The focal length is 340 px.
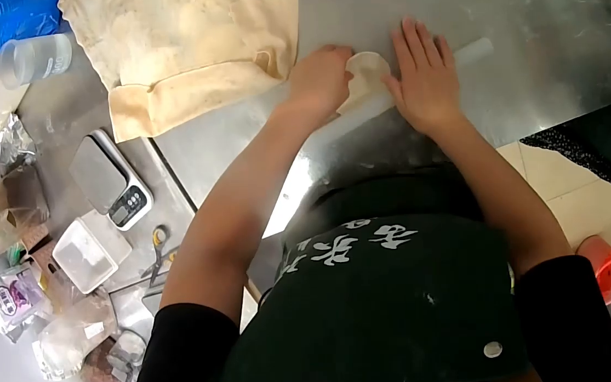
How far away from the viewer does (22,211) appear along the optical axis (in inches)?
23.34

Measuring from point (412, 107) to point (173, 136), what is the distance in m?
0.40

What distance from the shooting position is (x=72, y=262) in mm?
708

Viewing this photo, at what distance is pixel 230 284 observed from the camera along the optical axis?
31.7 centimetres

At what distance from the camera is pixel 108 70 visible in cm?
52.1

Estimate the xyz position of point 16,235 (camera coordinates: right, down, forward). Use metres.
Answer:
(-0.708, 0.087, 0.597)

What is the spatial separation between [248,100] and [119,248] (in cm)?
43.0

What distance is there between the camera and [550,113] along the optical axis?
0.41 metres

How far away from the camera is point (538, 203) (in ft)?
1.04

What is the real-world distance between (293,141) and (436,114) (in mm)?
182

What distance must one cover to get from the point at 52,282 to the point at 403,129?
91.2cm

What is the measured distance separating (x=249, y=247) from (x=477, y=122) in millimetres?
385

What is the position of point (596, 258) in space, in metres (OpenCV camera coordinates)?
(1.361, 0.254, 1.101)

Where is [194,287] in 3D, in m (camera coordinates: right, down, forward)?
(-0.106, 0.091, 0.301)

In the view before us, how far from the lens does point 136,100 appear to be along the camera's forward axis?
1.727 feet

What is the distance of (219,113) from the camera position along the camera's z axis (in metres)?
0.55

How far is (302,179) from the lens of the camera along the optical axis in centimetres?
55.6

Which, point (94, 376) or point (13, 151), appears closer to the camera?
point (13, 151)

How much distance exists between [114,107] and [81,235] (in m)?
0.39
